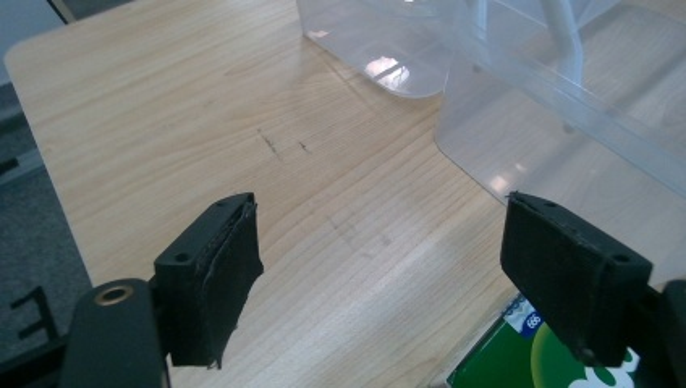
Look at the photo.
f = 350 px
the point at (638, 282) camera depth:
0.064 meters.
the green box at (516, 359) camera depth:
0.124 meters.
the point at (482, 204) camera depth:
0.249 meters.
